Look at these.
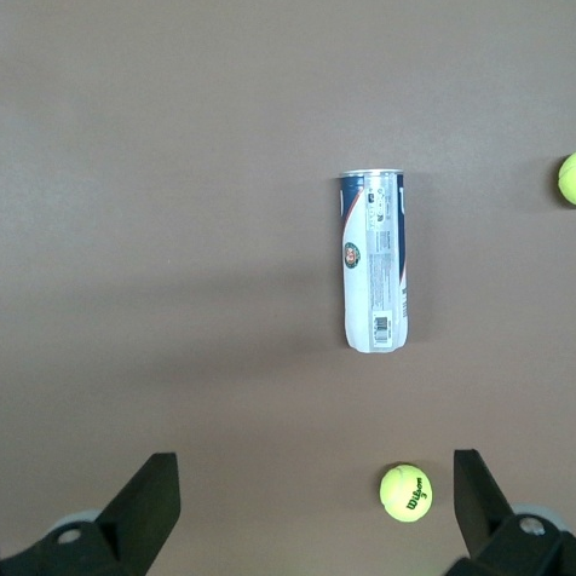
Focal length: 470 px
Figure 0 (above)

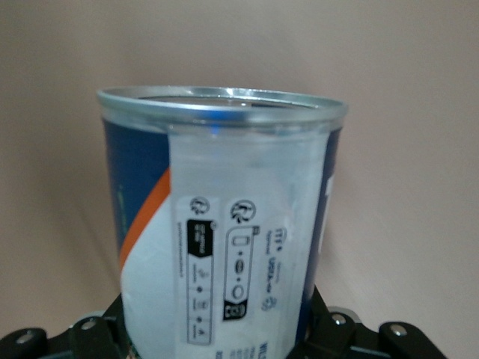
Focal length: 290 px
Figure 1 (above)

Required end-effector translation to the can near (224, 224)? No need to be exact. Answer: right by 1 centimeter, then up by 6 centimeters, then back by 8 centimeters
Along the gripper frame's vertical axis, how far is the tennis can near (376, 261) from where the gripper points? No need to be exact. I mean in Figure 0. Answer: up by 5 centimeters
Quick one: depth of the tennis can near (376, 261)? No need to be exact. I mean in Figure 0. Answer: 53 centimeters
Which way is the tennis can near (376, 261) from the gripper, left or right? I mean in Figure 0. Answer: right
